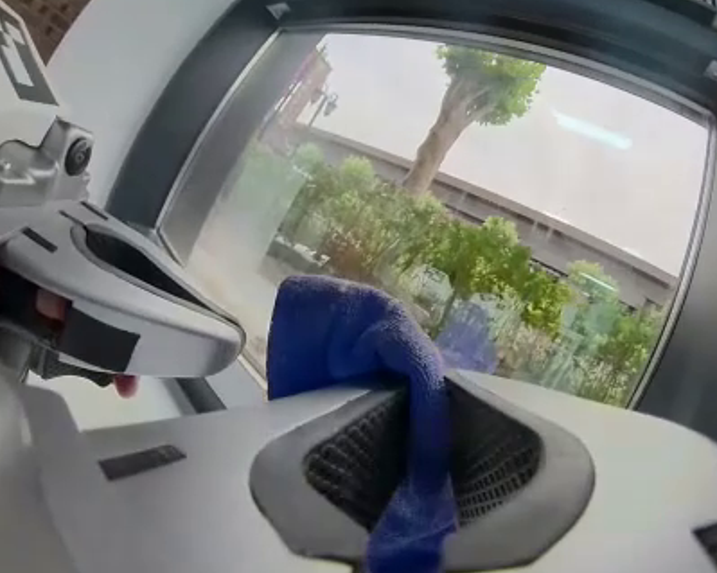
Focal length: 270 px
pixel <539, 155> observed depth: 9.3 inches
distance camera to pixel <205, 99>: 20.2 inches
measured depth of the tree near <475, 90>: 10.8 inches
pixel <651, 365> depth (from camera): 6.4 inches
pixel <433, 421> depth estimate: 3.0 inches
camera-to-pixel <563, 264> distance: 9.0 inches
